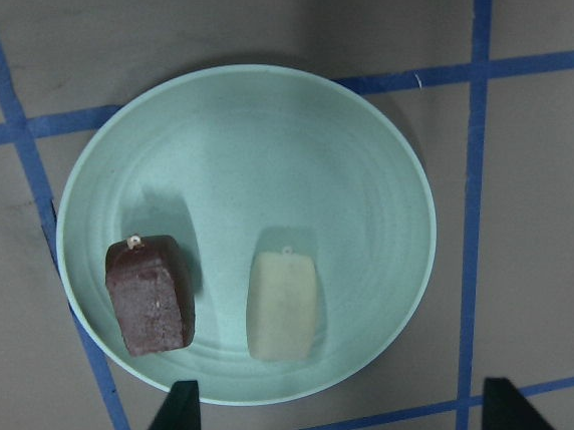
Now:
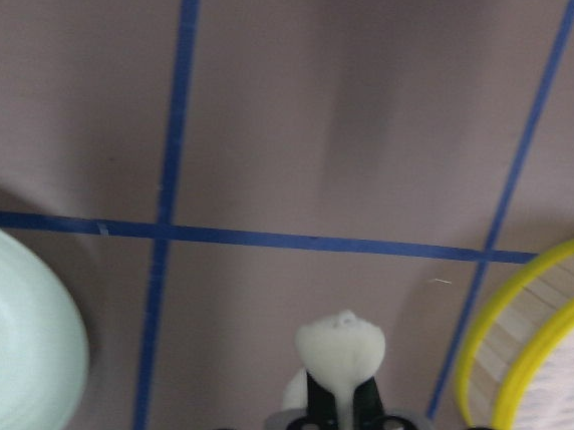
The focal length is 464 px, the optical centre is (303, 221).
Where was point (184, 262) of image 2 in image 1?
[505, 104]
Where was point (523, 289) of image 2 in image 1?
out of view
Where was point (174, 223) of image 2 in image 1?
[491, 57]
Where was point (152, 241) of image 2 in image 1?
[470, 85]
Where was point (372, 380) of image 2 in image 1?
on the gripper
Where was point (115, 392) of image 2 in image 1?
[442, 273]
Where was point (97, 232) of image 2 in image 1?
[416, 85]
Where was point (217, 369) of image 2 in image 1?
[544, 230]
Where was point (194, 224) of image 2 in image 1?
[514, 53]
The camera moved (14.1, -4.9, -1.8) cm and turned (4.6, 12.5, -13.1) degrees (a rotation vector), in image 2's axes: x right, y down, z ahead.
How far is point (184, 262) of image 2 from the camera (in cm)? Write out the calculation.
Match in image 1: (505, 104)
Lens distortion: small
Corrected for the turn = (505, 104) rotated by (-4.6, -12.5, 13.1) degrees = (407, 183)
Parallax in x = 407 - 184 = 223 px
Pixels from centre = 407 - 303 = 104 px
Depth = (focal length * move right - pixels from centre * move ahead) / parallax = (464 * 14.1 - 104 * (-1.8)) / 223 = (6542.4 - (-187.2)) / 223 = 6729.6 / 223 = 30.2 cm
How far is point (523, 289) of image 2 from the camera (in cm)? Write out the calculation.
Match in image 1: out of view, so can't triangulate
Depth ~ 36.3 cm
